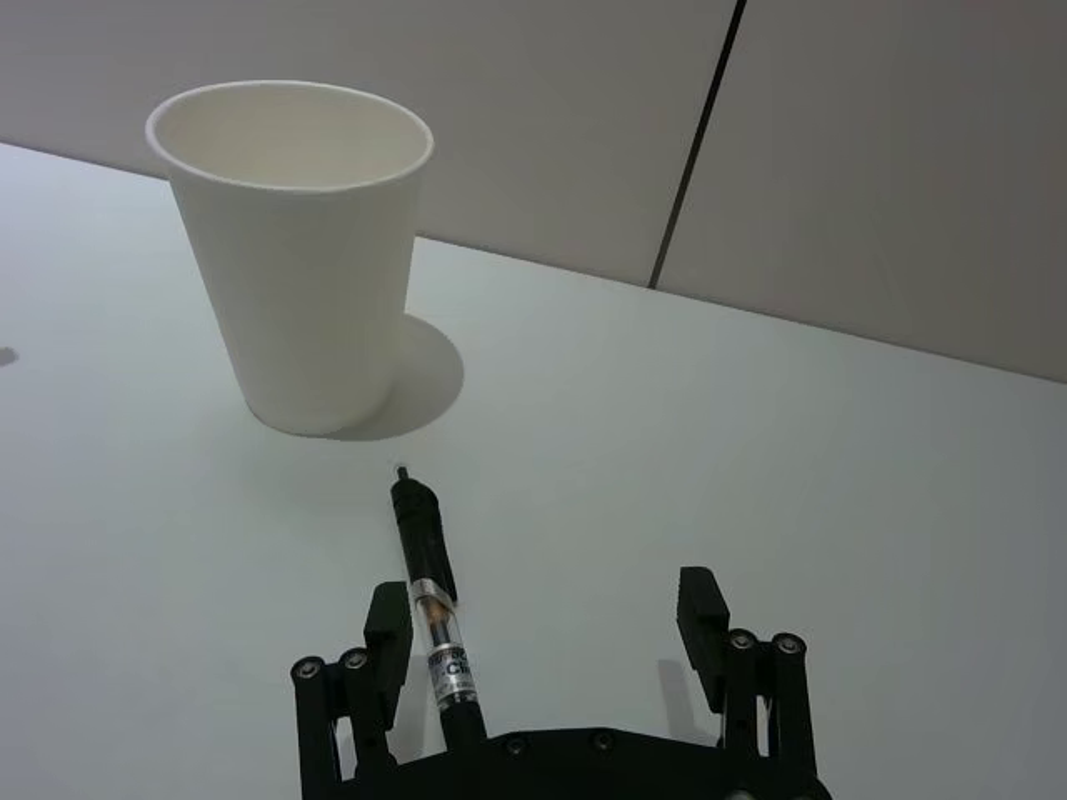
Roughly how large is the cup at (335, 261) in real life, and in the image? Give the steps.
Real size ≈ 13.0 cm
Edges: (268, 80), (386, 397)
Apparent size = sqrt((386 - 268)^2 + (397 - 80)^2) = 338 px
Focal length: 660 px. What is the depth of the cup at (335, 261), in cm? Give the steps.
Distance from the camera = focal length * real size / apparent size = 660 * 13.0 / 338 = 25.4 cm
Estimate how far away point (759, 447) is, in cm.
31.0
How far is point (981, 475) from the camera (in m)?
0.317
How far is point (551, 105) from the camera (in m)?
0.339
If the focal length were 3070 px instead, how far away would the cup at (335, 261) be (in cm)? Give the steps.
Distance from the camera = focal length * real size / apparent size = 3070 * 13.0 / 338 = 118.1 cm
